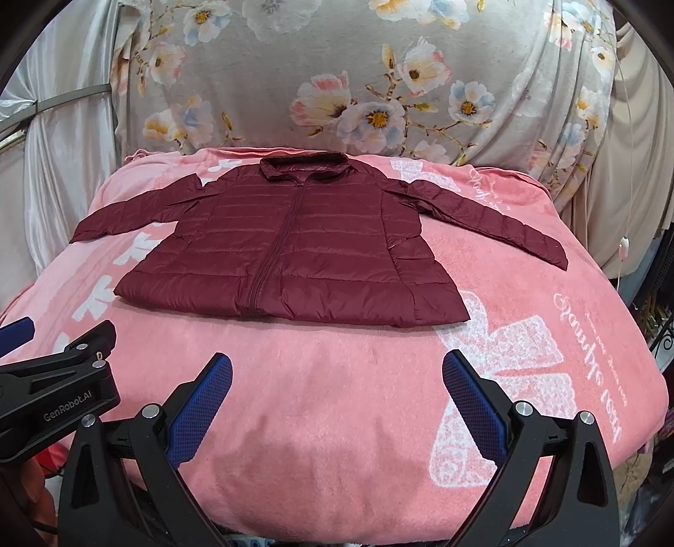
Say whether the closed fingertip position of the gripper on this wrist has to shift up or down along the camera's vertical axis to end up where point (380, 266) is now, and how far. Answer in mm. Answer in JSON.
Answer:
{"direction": "up", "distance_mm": 58}

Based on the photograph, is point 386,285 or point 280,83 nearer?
point 386,285

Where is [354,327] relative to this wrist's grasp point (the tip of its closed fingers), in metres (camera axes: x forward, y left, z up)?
(0.179, -0.018, -0.019)

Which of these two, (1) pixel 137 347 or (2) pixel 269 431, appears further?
(1) pixel 137 347

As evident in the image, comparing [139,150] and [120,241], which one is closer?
[120,241]

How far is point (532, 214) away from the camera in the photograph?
0.619 metres

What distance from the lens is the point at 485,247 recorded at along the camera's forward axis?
17.95 inches

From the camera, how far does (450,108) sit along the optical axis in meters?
0.633

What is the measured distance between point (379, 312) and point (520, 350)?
20.4 centimetres

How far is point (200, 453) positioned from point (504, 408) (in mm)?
249

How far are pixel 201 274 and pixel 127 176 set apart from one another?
641 millimetres

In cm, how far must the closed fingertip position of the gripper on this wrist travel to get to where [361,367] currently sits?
15.2

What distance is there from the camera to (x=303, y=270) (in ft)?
1.110

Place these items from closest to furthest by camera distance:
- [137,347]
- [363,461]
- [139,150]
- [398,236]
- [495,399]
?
[495,399] → [363,461] → [137,347] → [398,236] → [139,150]

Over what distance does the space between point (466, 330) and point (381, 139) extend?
2.250ft

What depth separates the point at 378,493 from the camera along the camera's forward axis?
16.8cm

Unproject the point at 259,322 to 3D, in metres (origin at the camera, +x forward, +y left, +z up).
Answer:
(0.307, 0.097, -0.049)

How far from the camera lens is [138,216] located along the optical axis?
51.0 centimetres

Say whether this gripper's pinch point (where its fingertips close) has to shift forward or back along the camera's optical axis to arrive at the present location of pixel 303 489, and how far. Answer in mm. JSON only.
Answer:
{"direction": "forward", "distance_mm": 41}

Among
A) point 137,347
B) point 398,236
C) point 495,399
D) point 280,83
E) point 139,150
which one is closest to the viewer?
point 495,399

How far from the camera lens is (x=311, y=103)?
626 millimetres

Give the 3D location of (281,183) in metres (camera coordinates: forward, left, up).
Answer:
(0.618, 0.145, 0.250)

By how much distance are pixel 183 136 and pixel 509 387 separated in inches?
42.58

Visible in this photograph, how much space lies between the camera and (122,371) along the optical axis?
0.228m

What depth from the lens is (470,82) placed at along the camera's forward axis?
1.796 feet

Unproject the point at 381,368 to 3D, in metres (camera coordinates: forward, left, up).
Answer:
(0.267, -0.045, -0.093)

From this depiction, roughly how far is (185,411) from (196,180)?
0.685 m
